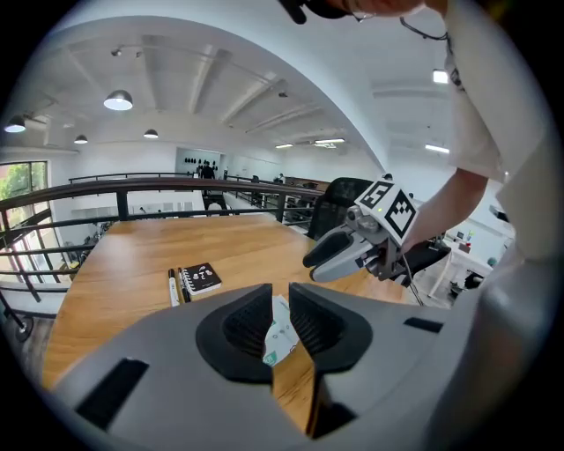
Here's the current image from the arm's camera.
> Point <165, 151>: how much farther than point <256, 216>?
10.4 ft.
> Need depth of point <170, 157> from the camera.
14.5 ft.
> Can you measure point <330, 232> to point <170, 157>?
22.9 ft.
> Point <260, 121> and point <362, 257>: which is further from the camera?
Point <260, 121>.
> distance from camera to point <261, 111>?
13.3 ft.
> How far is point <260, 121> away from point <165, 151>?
14.1 ft.
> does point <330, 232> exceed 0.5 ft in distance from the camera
Yes.
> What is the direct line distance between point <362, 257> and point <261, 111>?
18.7 ft.
